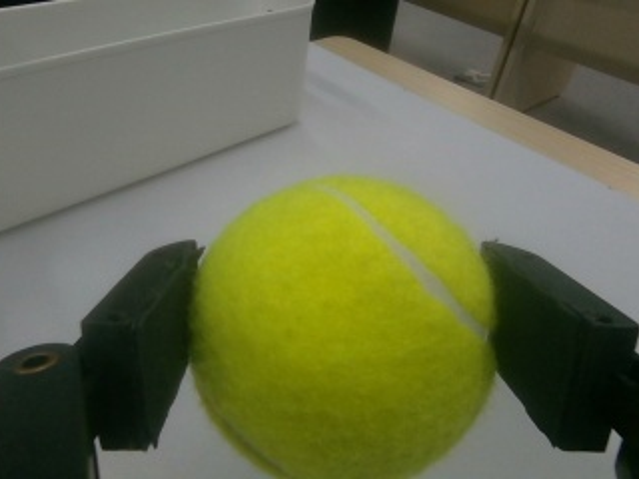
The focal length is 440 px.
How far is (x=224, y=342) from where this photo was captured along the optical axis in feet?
0.22

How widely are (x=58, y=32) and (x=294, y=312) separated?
1.042 feet

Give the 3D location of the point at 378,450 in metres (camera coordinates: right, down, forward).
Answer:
(0.008, 0.031, 0.063)

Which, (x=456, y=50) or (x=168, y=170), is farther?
(x=456, y=50)

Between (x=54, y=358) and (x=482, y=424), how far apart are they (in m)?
0.19

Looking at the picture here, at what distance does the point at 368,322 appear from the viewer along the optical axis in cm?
6.3

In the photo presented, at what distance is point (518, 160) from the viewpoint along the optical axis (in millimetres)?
347

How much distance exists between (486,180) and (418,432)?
291 mm

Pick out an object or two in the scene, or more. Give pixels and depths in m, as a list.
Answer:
- ball [342,320]: 0.063 m
- white bin [76,110]: 0.236 m

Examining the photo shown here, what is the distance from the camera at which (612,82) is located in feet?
7.08

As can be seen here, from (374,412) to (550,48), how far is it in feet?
5.78

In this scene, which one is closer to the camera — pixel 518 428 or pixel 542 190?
pixel 518 428

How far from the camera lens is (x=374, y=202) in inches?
2.83

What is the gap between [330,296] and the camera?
64 millimetres

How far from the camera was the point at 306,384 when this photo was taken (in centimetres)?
6.2

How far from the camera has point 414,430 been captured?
64 millimetres

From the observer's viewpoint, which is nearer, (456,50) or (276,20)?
(276,20)

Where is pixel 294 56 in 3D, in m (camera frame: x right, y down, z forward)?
(-0.019, -0.135, 0.319)
